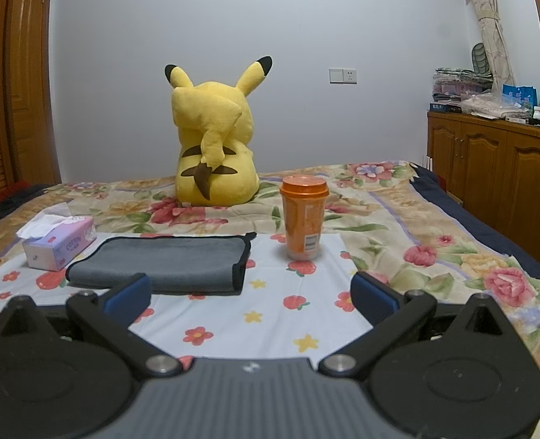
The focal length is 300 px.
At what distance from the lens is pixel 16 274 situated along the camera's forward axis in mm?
425

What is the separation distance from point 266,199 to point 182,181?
0.783 feet

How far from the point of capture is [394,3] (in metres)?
1.432

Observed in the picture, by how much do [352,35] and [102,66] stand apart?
1581 mm

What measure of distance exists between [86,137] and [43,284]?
1675 mm

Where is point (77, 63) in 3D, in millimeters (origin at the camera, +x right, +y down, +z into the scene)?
(-1273, -1028, 1510)

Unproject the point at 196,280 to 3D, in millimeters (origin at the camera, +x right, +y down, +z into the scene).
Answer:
(-105, 88, 422)

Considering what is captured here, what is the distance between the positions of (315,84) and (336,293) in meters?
1.535

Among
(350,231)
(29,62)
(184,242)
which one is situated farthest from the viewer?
(29,62)

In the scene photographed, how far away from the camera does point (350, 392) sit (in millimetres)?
50

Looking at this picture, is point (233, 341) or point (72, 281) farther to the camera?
point (72, 281)

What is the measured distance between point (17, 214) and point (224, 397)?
0.988m

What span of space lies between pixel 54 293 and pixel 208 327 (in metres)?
0.274

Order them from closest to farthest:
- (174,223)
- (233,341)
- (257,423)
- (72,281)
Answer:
(257,423) → (233,341) → (72,281) → (174,223)

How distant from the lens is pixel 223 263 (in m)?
0.477

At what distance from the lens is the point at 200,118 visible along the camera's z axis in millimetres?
732

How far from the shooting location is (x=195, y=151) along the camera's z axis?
800 millimetres

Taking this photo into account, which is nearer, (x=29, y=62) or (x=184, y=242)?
(x=184, y=242)

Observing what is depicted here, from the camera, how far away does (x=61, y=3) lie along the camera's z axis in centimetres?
132.1

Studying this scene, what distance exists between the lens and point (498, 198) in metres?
1.109

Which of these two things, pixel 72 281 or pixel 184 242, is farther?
pixel 184 242

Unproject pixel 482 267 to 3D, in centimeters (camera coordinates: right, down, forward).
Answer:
(40.2, 9.5, 46.4)

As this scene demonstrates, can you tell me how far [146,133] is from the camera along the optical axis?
1720 millimetres
